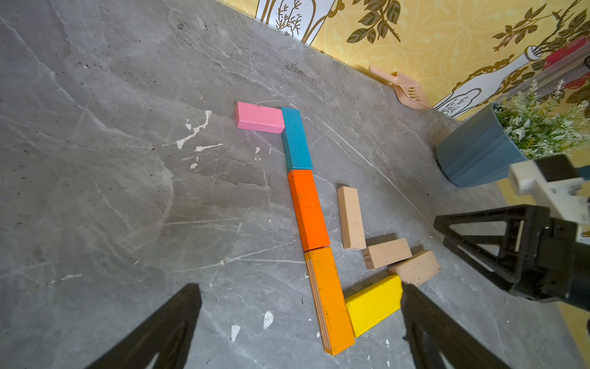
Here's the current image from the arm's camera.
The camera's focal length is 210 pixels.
[request] Measure the sideways offset of the yellow block at (371, 304) from the jaws. Use mm. No need to be exact.
[reply] right by 82 millimetres
[request] Would you say the blue pot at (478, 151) is less than 600 millimetres from the gripper's fingertips?
[reply] yes
[request] What lateral and vertical jog brings the TCP onto the line toward the orange block at (330, 308) in mm? No need to be exact.
[reply] right by 33 millimetres and down by 110 millimetres
[request] How far ahead, along the approach direction, is the orange block at (330, 308) from the gripper fingers in mm? No need to be exact.
[reply] 65 millimetres
[request] Give the along-axis distance from the fingertip plane to the yellow block at (371, 304). Use mm. No need to be exact.
[reply] 80 millimetres
